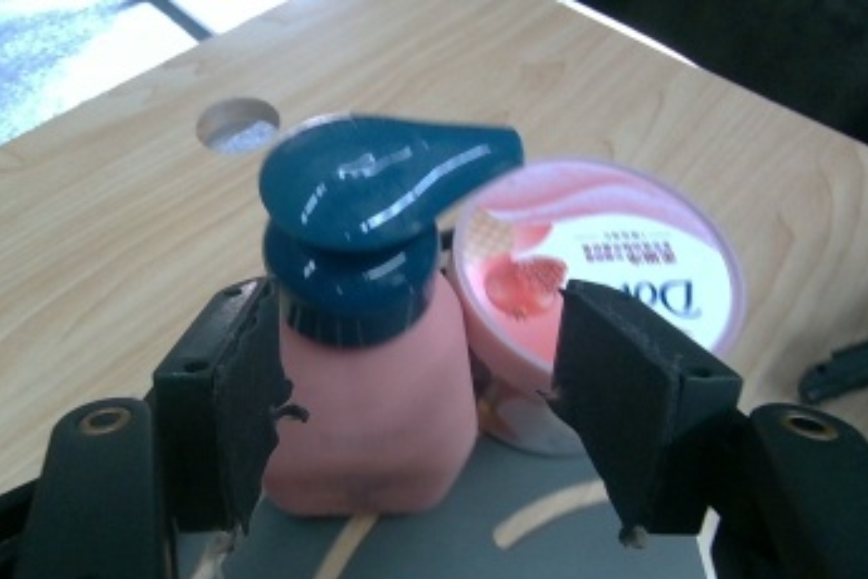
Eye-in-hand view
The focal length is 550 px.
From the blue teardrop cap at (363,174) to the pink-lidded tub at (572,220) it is 11.8 cm.
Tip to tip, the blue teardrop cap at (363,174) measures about 4.2 cm.
